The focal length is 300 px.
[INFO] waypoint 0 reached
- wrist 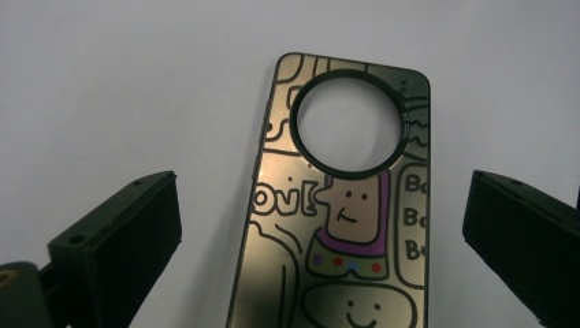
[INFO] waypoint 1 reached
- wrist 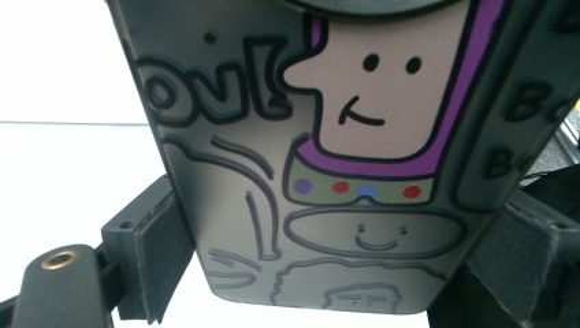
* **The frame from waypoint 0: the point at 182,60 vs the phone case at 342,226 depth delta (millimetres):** 32
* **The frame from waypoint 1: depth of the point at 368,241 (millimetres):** 75
